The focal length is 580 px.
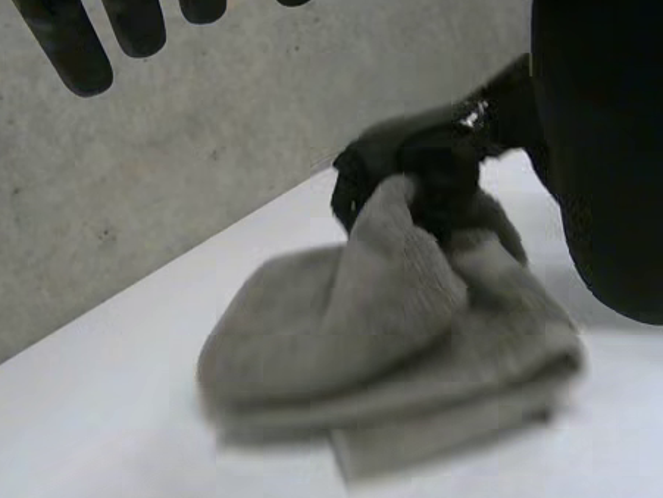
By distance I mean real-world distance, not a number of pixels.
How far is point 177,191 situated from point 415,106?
0.615 m

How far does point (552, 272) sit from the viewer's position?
1.551ft

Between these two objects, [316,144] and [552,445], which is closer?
[552,445]

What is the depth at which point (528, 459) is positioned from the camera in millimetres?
311

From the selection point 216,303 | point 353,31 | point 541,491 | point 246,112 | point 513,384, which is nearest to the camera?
point 541,491

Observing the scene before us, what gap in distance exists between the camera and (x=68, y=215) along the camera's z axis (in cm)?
68.4

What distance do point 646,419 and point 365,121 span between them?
85.3 cm

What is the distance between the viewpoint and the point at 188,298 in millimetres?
640

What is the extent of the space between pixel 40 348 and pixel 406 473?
1.584 ft

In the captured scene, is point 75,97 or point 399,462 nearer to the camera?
point 399,462

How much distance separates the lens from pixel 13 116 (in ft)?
2.066

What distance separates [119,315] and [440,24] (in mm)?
964

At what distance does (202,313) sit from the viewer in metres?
0.594

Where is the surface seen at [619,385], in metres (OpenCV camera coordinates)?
(0.166, 0.079, 0.340)

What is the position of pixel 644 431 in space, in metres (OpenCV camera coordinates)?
(0.161, 0.094, 0.306)

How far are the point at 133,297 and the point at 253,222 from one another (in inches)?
8.37

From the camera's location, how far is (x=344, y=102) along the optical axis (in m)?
1.045

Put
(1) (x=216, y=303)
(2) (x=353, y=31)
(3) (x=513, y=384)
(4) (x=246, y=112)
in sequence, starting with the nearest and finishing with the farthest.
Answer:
1. (3) (x=513, y=384)
2. (1) (x=216, y=303)
3. (4) (x=246, y=112)
4. (2) (x=353, y=31)

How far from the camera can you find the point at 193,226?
0.818 m

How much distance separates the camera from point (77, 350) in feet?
1.988

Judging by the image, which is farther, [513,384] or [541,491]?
[513,384]

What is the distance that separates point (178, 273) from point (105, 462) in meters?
0.346

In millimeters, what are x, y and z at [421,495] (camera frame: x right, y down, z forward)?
(47, 129, 308)
